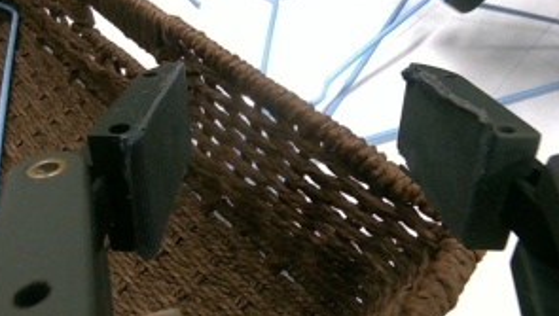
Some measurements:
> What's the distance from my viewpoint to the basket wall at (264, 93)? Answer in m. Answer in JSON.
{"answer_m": 0.154}
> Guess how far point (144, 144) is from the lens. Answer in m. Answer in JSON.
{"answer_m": 0.080}
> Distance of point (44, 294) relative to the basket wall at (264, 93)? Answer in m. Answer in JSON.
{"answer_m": 0.111}
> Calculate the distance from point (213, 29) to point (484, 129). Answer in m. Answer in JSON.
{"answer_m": 0.302}
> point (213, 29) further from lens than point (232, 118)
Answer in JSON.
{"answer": true}
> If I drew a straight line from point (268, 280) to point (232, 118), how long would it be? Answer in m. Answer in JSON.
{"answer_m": 0.095}
